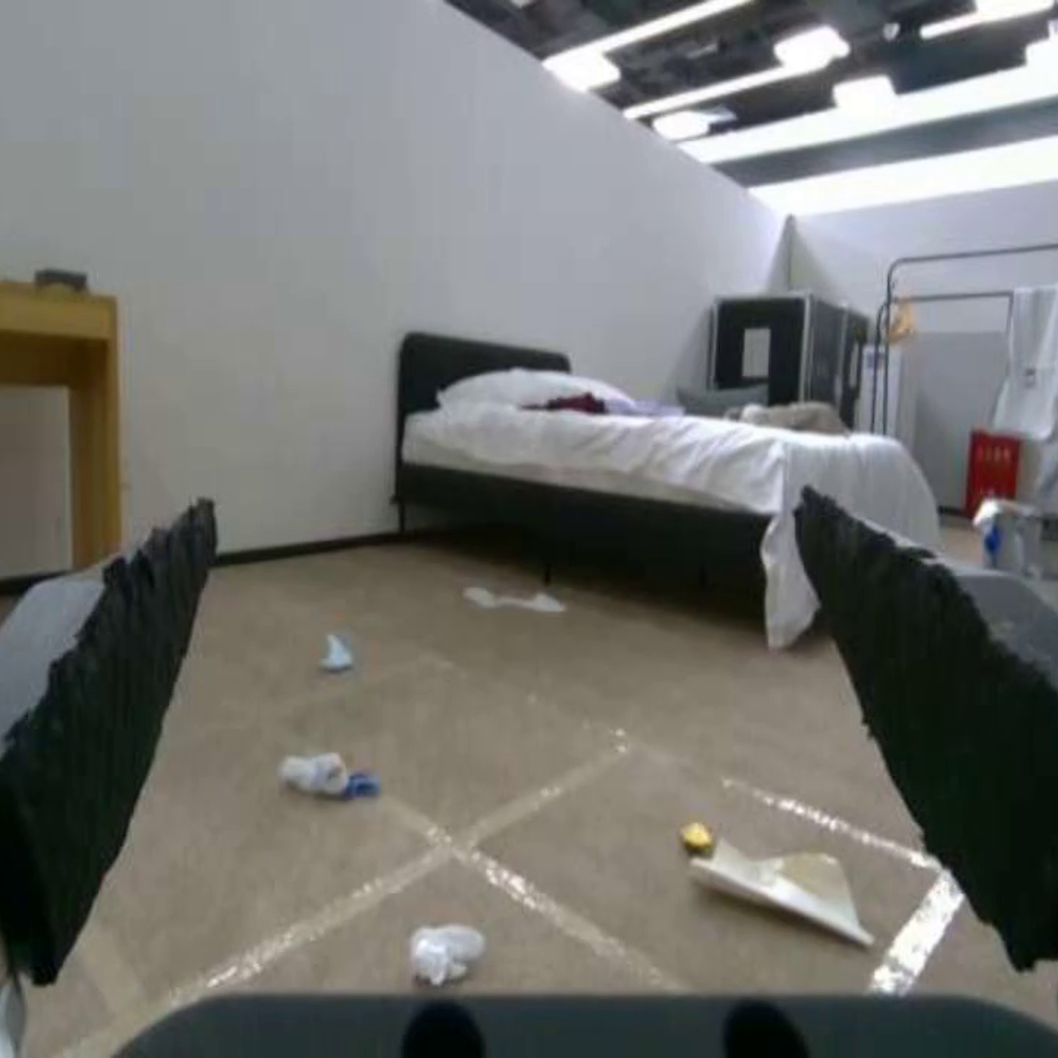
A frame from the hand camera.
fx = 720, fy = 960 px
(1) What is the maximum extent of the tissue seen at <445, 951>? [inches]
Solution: Around 4.2 in.
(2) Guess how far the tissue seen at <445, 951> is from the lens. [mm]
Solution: Around 953 mm.
